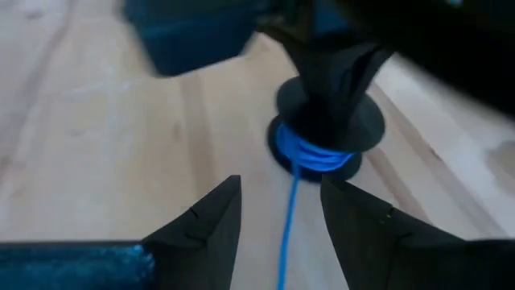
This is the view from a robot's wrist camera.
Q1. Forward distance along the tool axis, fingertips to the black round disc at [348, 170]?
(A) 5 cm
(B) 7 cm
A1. A

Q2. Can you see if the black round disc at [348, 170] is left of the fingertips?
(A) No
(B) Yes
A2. A

